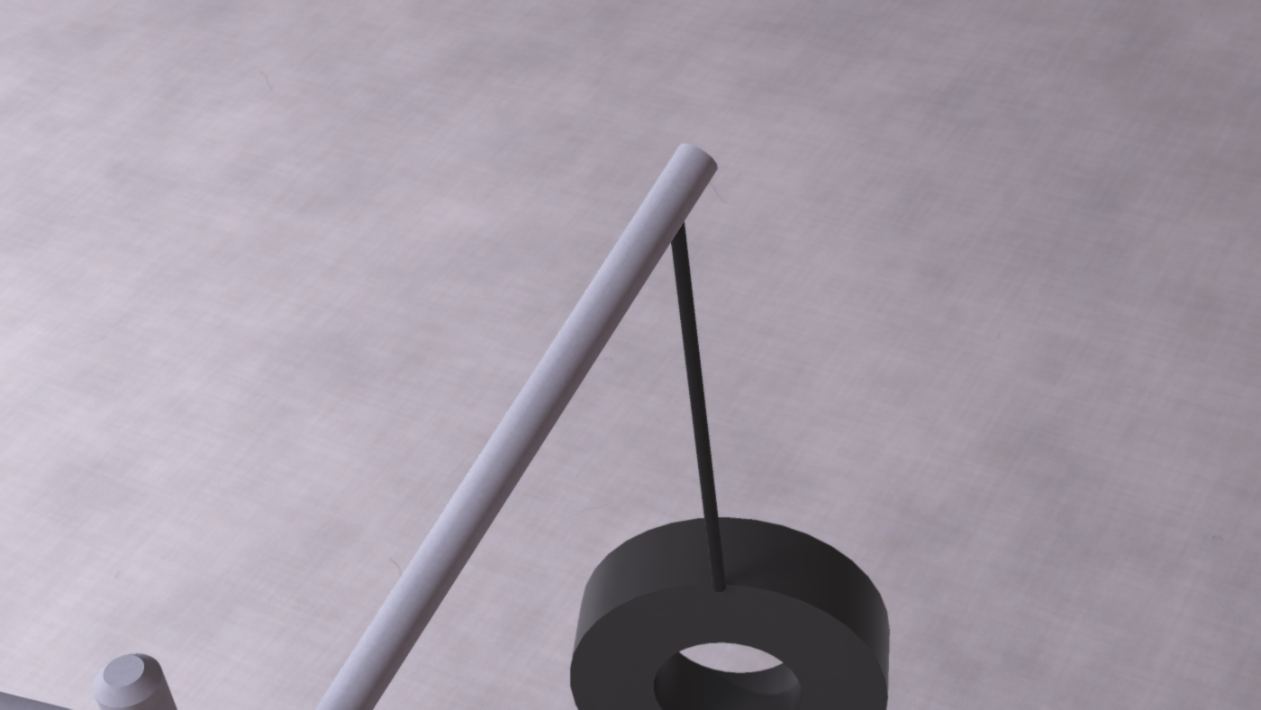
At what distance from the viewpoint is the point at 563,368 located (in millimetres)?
354

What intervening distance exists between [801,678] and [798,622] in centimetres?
1.8

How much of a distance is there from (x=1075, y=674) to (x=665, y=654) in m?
0.298

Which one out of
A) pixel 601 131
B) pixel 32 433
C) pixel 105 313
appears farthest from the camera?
pixel 601 131

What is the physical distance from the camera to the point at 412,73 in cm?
103.0

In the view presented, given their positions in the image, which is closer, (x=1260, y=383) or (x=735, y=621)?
(x=735, y=621)

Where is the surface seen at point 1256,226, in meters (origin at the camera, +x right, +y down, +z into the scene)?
(0.258, -0.053, 0.874)

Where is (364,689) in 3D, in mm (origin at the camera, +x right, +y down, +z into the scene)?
(-42, 53, 336)

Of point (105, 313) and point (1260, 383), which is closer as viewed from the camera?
point (1260, 383)

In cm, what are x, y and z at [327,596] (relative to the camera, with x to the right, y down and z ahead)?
(-11.0, 8.8, 77.2)

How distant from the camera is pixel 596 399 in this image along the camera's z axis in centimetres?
83.8

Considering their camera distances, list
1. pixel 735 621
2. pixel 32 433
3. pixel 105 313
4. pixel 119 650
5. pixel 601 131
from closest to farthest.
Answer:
pixel 735 621
pixel 119 650
pixel 32 433
pixel 105 313
pixel 601 131

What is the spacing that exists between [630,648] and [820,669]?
0.132 feet

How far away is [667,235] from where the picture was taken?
0.364 m

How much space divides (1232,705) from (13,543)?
451 mm

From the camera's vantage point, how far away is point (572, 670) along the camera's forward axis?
45.7cm

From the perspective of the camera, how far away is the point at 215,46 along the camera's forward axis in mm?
1069

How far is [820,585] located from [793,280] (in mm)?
448

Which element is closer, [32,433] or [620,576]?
[620,576]

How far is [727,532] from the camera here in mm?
444

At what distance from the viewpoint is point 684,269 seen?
1.239 feet

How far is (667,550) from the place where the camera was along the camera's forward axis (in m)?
0.444
